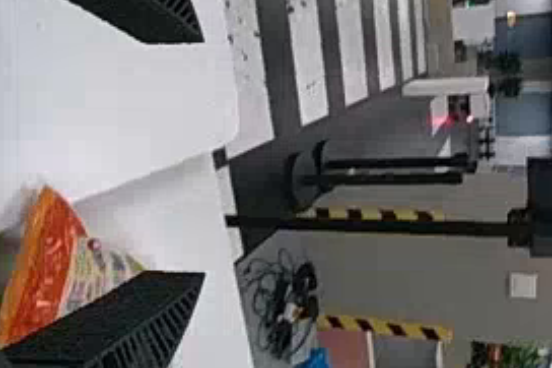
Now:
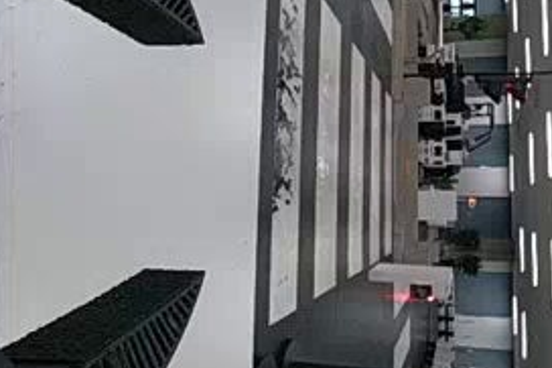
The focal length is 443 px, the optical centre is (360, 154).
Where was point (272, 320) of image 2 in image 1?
[305, 121]
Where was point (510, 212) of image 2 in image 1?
out of view
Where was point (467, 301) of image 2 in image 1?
[508, 123]
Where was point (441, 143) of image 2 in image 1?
out of view
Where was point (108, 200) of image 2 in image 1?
out of view
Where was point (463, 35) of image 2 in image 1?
out of view
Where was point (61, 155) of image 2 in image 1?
out of view
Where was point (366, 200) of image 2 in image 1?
[393, 13]
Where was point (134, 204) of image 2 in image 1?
out of view
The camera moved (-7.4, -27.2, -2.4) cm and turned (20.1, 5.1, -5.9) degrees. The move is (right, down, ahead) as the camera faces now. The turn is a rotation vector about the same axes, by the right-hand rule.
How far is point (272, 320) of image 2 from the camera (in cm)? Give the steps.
In image 1: (305, 121)
Lens distortion: small
With the camera's turn undone = (305, 121) rotated by (-20.1, -5.1, 5.9) degrees = (257, 272)
Disparity in y = 272 - 320 = -48 px
Pixels from centre = 272 - 154 = 118 px
Depth = (focal length * move down - pixels from centre * move ahead) / disparity = (443 * (-27.2) - 118 * (-2.4)) / (-48) = (-12049.6 - (-283.2)) / (-48) = -11766.4 / (-48) = 245.1 cm
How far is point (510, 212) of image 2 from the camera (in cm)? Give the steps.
In image 1: out of view, so can't triangulate
Depth ≈ 1332.4 cm
